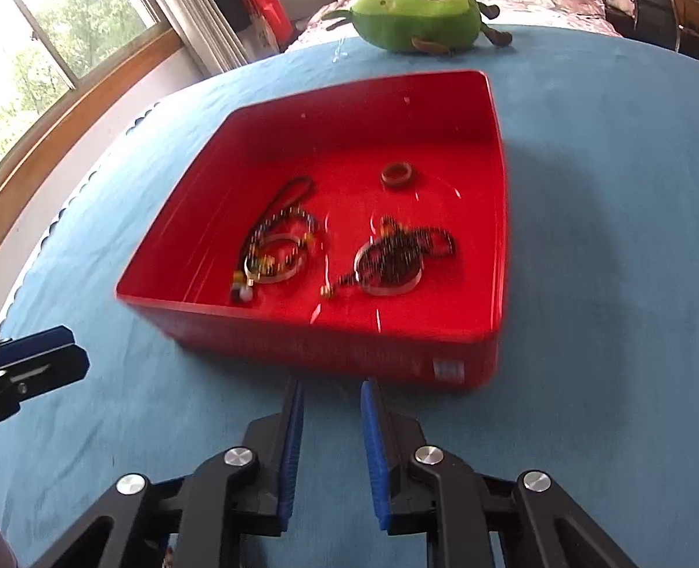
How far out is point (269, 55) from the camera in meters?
1.95

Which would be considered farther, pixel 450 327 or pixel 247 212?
pixel 247 212

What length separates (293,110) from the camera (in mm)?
313

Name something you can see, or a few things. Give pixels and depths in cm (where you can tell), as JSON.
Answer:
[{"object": "red tray", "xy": [332, 352], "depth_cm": 17.5}, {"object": "silver bangle", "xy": [277, 255]}, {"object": "brown ring", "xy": [396, 174]}, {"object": "green avocado plush", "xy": [419, 17], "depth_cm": 36.4}]

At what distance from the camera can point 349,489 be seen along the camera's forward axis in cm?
17.0

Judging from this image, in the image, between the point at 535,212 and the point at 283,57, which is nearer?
the point at 535,212

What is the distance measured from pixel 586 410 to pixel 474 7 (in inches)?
19.15

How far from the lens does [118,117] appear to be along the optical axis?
4.160 ft

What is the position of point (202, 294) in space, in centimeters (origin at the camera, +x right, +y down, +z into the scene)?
(-12.3, 0.8, 28.2)

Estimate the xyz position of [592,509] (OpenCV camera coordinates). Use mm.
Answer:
(127, 112, 124)

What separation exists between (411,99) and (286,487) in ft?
0.98

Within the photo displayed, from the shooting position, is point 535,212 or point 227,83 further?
point 227,83

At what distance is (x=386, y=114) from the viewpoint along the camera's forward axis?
295 mm

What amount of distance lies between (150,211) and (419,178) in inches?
13.13

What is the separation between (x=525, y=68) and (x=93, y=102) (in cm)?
165.0

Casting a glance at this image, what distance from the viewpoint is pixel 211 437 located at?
209mm

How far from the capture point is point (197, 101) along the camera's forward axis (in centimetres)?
60.1

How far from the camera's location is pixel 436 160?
288mm
